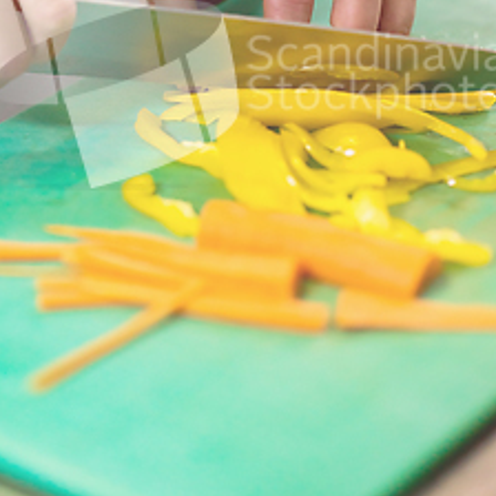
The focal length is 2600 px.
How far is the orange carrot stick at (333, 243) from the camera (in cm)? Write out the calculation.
Edge pixels: (199, 215), (428, 279)
Real span ≈ 8.4 cm
Apparent span = √((428 − 199)² + (279 − 215)²) = 238 px
Depth = focal length × real span ÷ apparent span = 2600 × 8.4 ÷ 238 = 91.8 cm
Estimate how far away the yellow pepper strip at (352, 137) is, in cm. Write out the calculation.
Edge pixels: (313, 134), (391, 144)
Real span ≈ 3.0 cm
Apparent span = √((391 − 313)² + (144 − 134)²) = 79 px
Depth = focal length × real span ÷ apparent span = 2600 × 3.0 ÷ 79 = 98.7 cm
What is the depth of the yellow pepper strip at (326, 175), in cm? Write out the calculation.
Edge pixels: (280, 128), (383, 187)
Real span ≈ 4.4 cm
Apparent span = √((383 − 280)² + (187 − 128)²) = 119 px
Depth = focal length × real span ÷ apparent span = 2600 × 4.4 ÷ 119 = 96.1 cm
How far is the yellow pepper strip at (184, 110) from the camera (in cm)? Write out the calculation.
Edge pixels: (161, 113), (206, 116)
Real span ≈ 1.8 cm
Apparent span = √((206 − 161)² + (116 − 113)²) = 45 px
Depth = focal length × real span ÷ apparent span = 2600 × 1.8 ÷ 45 = 104.0 cm
